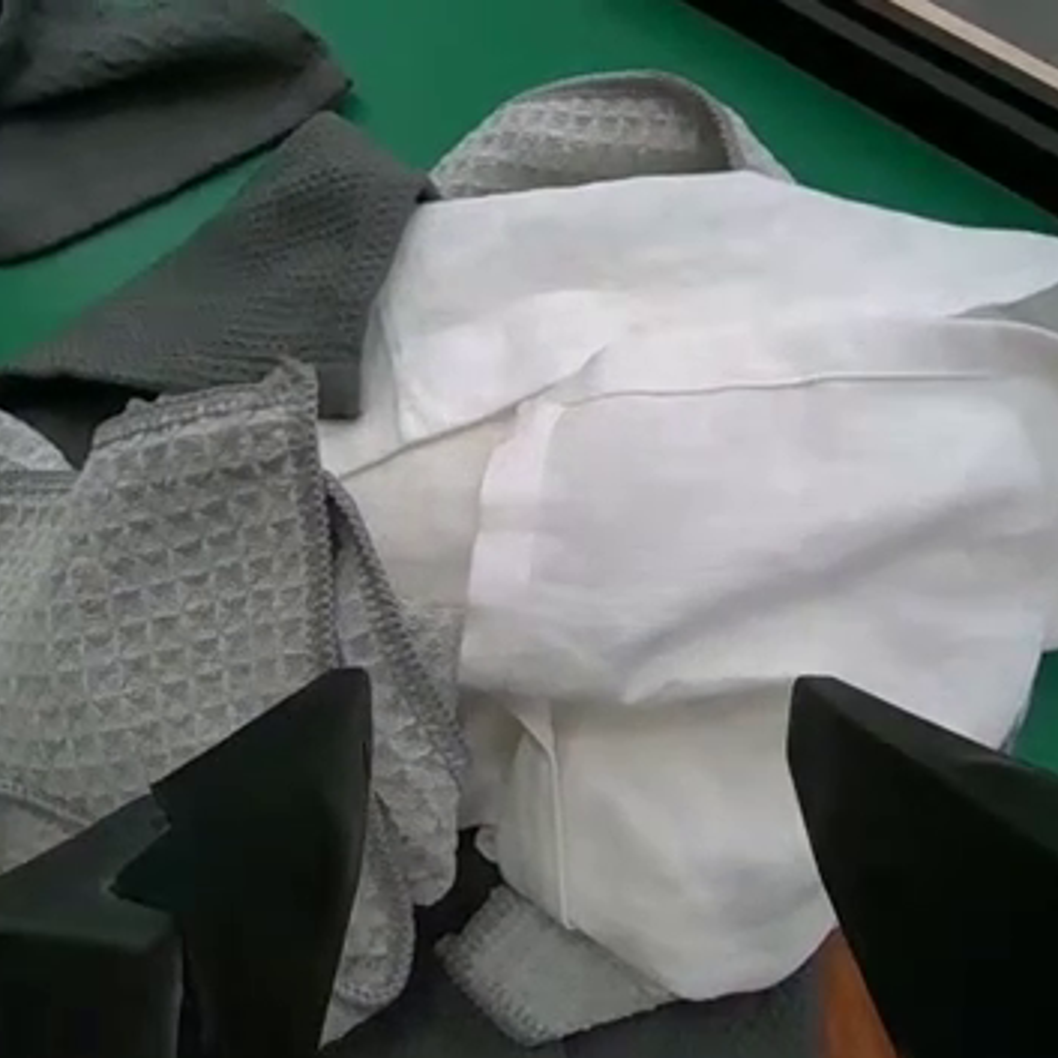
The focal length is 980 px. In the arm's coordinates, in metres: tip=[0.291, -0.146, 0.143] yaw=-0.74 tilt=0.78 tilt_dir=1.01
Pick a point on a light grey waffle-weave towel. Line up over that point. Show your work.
Light grey waffle-weave towel: at (127, 594)
Going straight down, the gripper lands at: (631, 827)
Gap right in the picture: about -0.096 m
Gap up in the picture: about 0.041 m
Picture right, in the arm's axes = (cos(yaw), sin(yaw)) = (cos(-0.74), sin(-0.74)) = (0.738, -0.674)
Picture up, in the arm's axes = (-sin(yaw), cos(yaw)) = (0.674, 0.738)
Move = gap right * picture right + gap up * picture up = -0.096 * (0.738, -0.674) + 0.041 * (0.674, 0.738) = (-0.043, 0.095) m
Goal = tip + move = (0.291, -0.146) + (-0.043, 0.095) = (0.248, -0.051) m
Distance to move = sqrt((-0.043)^2 + 0.095^2) = 0.104 m
Lined up before moving (within 0.02 m)? 0.104 >= 0.02, so no
